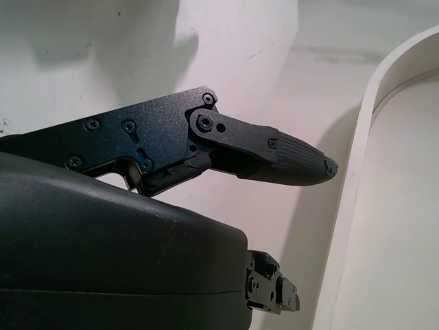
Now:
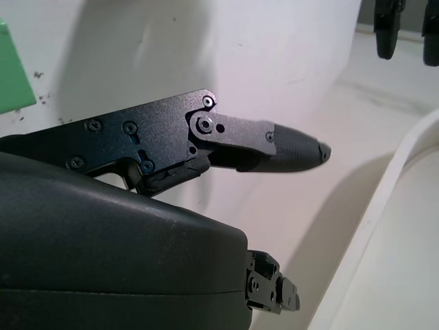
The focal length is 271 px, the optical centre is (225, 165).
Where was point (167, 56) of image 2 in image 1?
[121, 54]
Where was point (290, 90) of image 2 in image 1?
[250, 65]
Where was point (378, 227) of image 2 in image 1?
[361, 178]
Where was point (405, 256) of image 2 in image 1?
[390, 197]
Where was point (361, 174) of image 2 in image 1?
[333, 132]
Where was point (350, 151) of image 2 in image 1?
[318, 113]
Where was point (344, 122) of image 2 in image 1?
[306, 86]
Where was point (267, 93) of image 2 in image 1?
[230, 73]
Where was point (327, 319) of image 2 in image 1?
[336, 274]
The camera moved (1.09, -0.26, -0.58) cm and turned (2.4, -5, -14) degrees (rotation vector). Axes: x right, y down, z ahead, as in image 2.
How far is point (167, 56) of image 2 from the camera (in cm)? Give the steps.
Match in image 1: (121, 54)
Lens distortion: small
With the camera's turn undone = (121, 54) rotated by (-2.4, 5, 14) degrees = (176, 51)
Shift in x = 176 - 167 = 9 px, too small to triangulate
Depth by eye ≈ 29.3 cm
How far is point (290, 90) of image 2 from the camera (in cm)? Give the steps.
Match in image 1: (250, 65)
Lens distortion: small
With the camera's turn undone = (250, 65) rotated by (-2.4, 5, 14) degrees = (296, 88)
Shift in x = 296 - 290 = 6 px, too small to triangulate
Depth by eye ≈ 62.9 cm
